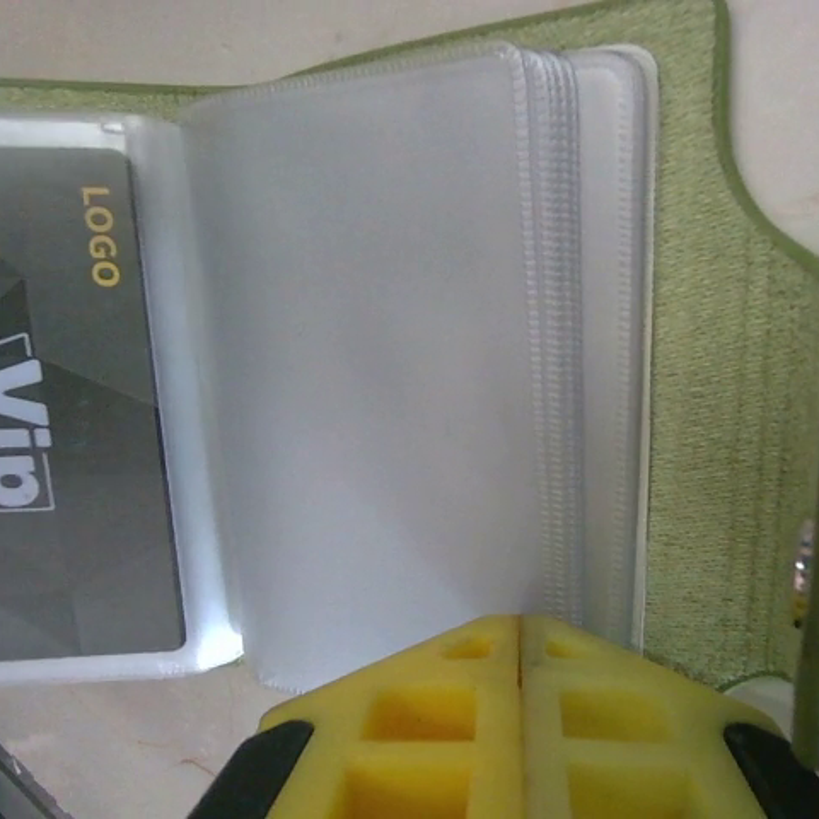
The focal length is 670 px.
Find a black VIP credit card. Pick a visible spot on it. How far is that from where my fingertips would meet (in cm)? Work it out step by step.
Where the fingertips would meet: pixel (519, 649), depth ≈ 9.4 cm
Black VIP credit card: pixel (53, 461), depth ≈ 11.0 cm
Forward = object depth - fingertip depth = 11.0 - 9.4 = 1.6 cm
Right of the fingertips ≈ -7.7 cm
Down from the fingertips ≈ -2.5 cm
Distance = √(forward² + right² + down²) = √(1.6² + (-7.7)² + (-2.5)²) = 8.3 cm
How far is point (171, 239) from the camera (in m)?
0.107
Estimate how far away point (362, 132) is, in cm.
8.5
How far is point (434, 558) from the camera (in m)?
0.099
